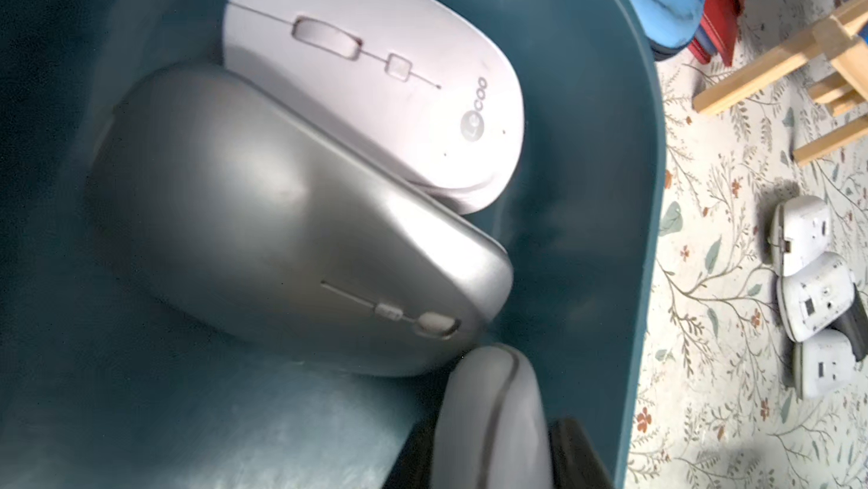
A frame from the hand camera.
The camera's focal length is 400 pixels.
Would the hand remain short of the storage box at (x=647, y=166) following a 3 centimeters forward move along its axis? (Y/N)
Y

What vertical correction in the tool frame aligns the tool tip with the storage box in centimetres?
up by 4.3 centimeters

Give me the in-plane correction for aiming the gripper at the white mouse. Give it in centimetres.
left by 3.2 centimeters, up by 7.2 centimeters

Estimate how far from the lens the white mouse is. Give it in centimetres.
11.0 centimeters

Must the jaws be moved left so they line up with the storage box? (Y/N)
N

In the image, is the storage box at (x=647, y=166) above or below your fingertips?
above

